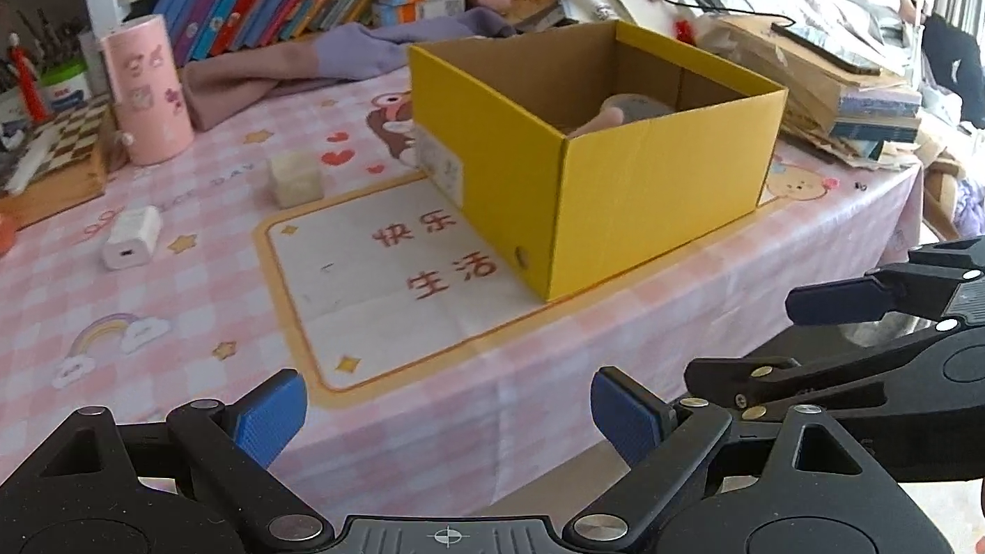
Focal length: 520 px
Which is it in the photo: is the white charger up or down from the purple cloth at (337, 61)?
down
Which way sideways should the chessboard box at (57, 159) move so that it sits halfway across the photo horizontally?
right
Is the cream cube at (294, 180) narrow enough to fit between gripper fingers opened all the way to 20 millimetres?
no
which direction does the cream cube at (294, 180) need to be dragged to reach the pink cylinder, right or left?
left
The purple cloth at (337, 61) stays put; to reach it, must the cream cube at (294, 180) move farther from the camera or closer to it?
farther
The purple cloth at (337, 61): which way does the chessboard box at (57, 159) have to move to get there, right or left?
right
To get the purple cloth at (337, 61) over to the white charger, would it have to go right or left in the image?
left
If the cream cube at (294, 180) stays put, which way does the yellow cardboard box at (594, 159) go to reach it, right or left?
left
